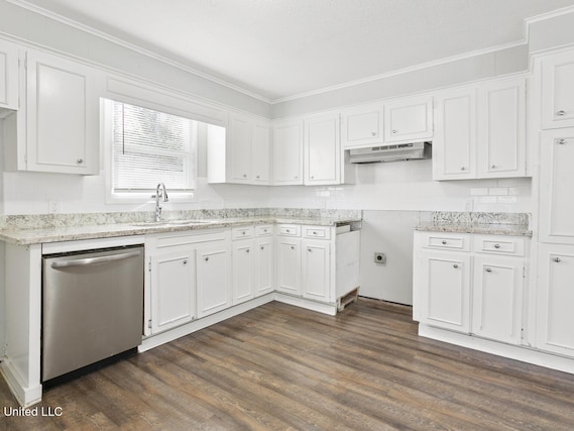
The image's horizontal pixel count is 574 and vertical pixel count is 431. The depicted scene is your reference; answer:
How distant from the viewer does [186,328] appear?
3045 mm

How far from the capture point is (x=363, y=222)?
4.03 metres

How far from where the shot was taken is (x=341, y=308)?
12.0 ft

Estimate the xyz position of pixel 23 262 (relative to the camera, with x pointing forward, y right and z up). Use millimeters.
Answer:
(2127, -1627, -294)

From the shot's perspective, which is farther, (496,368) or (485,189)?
(485,189)

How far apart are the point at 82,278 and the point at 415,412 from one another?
2.22m

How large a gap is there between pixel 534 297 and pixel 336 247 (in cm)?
174

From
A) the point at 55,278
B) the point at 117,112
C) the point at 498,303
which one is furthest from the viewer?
the point at 117,112

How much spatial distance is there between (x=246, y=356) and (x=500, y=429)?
1680 millimetres

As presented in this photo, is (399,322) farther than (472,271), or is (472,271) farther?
(399,322)

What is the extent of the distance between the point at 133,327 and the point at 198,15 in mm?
2374

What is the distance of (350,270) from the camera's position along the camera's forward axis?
386 cm

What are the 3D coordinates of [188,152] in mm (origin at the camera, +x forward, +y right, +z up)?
(3806, -1107, 702)

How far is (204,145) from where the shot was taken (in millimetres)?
3948

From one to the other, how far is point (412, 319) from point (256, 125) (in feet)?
9.57

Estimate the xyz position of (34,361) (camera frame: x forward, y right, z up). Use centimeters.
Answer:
(207, -152, -88)

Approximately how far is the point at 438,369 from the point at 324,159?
2515 mm

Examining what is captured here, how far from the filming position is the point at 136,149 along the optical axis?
3296 millimetres

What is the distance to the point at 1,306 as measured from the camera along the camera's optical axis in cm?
249

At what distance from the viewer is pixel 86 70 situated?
2.64 metres

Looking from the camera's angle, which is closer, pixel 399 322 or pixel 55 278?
pixel 55 278

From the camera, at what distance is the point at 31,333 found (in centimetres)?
206

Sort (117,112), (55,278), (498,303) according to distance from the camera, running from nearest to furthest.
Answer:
(55,278), (498,303), (117,112)
